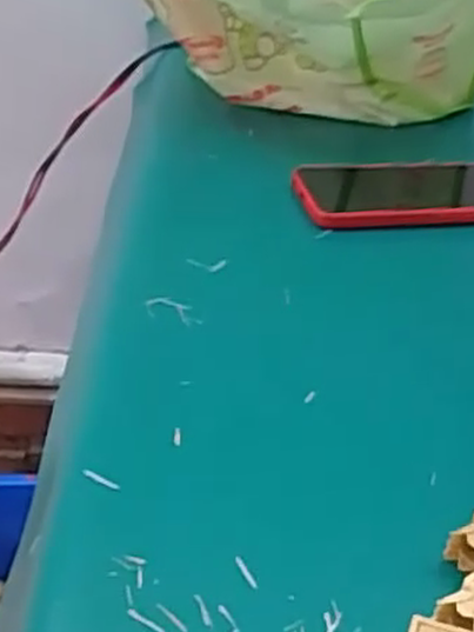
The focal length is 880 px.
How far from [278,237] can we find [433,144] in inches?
10.65

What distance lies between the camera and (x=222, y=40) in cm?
75.5

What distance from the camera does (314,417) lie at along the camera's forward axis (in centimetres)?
44.7

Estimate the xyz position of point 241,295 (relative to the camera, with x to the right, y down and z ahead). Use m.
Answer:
(0.004, -0.011, 0.522)

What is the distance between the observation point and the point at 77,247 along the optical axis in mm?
1241

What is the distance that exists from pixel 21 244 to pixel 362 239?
2.360 feet

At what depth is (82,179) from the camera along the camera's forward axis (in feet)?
3.985

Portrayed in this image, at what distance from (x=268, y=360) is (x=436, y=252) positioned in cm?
18.7

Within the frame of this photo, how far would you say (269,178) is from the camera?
664mm

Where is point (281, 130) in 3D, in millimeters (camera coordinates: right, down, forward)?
(40, -156, 762)

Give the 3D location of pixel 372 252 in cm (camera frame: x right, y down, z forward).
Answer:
(9.3, -4.2, 59.3)

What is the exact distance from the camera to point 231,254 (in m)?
0.559

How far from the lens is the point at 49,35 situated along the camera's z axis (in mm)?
1033

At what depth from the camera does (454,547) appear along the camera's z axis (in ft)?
1.158

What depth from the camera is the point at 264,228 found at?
1.934 feet
